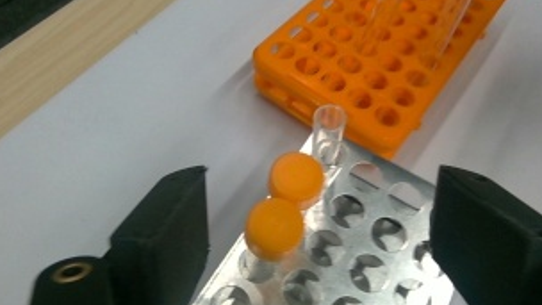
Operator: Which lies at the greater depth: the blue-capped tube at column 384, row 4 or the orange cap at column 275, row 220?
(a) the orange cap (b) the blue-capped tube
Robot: (b)
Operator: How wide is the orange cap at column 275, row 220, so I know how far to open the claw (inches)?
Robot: 0.7 in
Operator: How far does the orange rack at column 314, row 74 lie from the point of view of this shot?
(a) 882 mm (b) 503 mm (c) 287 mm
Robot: (c)
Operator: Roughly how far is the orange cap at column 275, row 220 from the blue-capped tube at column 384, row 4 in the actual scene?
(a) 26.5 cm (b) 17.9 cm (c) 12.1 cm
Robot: (b)
